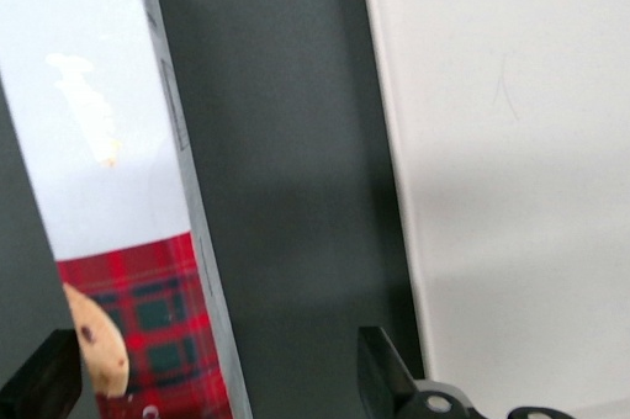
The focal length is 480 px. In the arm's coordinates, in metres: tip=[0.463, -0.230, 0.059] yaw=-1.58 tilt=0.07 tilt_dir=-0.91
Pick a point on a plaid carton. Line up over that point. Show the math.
Plaid carton: at (88, 120)
Where the gripper would land: (214, 329)
Offset right in the picture ≈ -0.030 m
Offset up in the picture ≈ 0.072 m
Picture right, in the arm's axes = (cos(yaw), sin(yaw)) = (cos(-1.58), sin(-1.58)) = (-0.009, -1.000)
Picture up, in the arm's axes = (-sin(yaw), cos(yaw)) = (1.000, -0.009)
Move = offset right × picture right + offset up × picture up = -0.030 × (-0.009, -1.000) + 0.072 × (1.000, -0.009) = (0.072, 0.029) m
Goal = tip + move = (0.463, -0.230) + (0.072, 0.029) = (0.535, -0.201) m
Length of the move = √(0.072² + 0.029²) = 0.078 m
Already lined up (within 0.02 m)? 0.078 ≥ 0.02, so no
